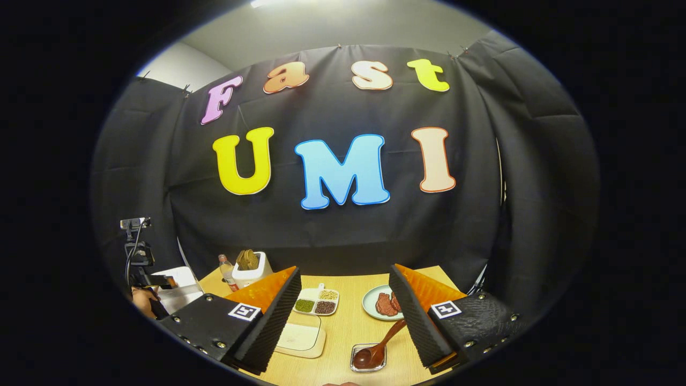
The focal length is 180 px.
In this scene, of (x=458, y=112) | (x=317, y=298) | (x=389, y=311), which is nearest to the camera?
(x=389, y=311)

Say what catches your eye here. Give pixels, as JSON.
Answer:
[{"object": "shallow cream rectangular tray", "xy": [300, 338]}, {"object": "small clear square dish", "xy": [361, 346]}]

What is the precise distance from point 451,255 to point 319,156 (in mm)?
750

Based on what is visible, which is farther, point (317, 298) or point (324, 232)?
point (324, 232)

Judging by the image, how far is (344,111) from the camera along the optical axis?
620 millimetres

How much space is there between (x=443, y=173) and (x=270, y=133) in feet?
2.407

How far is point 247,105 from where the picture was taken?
609mm

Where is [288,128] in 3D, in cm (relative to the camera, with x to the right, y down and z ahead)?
(-22.8, -31.5, 62.6)

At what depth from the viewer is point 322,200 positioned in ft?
2.117

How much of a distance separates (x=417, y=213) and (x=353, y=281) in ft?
1.310

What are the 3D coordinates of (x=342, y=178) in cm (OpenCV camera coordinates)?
(-0.7, -7.7, 63.7)

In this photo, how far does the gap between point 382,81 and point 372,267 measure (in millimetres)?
933

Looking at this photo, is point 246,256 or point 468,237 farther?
point 468,237

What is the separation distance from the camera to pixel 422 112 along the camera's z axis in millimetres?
602

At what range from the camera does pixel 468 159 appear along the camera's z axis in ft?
1.930

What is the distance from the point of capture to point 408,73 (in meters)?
0.589

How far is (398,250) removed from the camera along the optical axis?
0.642 m

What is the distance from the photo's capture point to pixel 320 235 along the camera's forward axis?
2.143 ft
